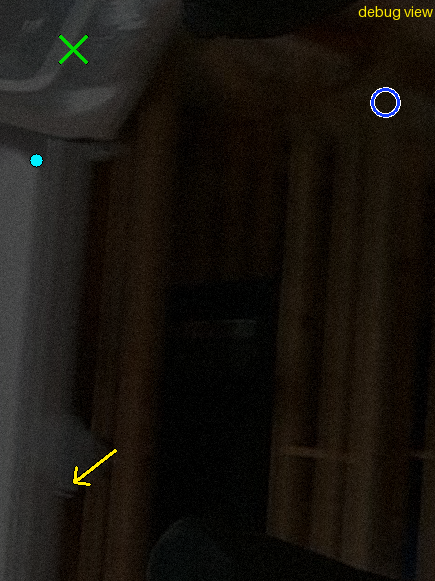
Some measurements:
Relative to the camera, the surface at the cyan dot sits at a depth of 15.8 inches.
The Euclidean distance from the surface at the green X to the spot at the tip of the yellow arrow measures 9.7 inches.
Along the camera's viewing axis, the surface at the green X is 10.0 inches out.
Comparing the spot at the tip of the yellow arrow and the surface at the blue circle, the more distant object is the surface at the blue circle.
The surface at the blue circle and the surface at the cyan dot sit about 10.5 inches from each other.
